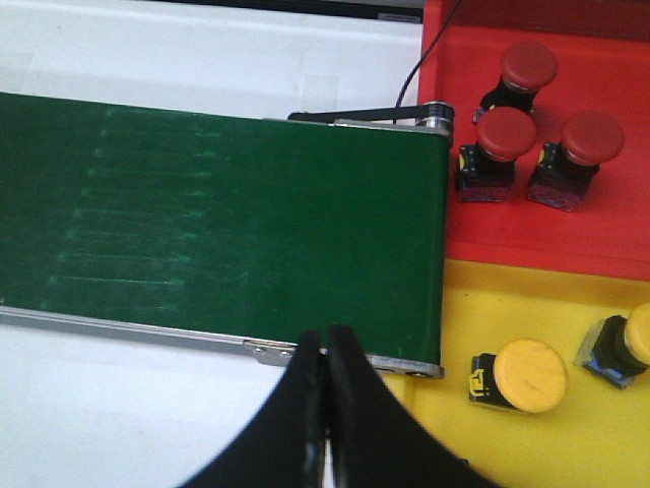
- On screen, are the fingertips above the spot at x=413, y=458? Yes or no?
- yes
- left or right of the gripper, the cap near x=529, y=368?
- right
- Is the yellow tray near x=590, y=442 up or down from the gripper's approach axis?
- down
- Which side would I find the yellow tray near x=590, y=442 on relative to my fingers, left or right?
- right
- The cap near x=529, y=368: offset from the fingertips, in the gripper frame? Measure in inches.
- right: 4.2 in, down: 3.5 in and forward: 5.0 in
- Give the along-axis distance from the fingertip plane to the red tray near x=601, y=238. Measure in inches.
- about 9.9 in
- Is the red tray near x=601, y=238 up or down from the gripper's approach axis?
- down
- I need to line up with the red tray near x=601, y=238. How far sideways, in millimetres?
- right: 202 mm
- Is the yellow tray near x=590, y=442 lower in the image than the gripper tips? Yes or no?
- yes
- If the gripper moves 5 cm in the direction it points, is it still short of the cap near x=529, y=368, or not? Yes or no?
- yes
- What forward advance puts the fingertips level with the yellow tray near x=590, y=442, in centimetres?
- about 15.5 cm
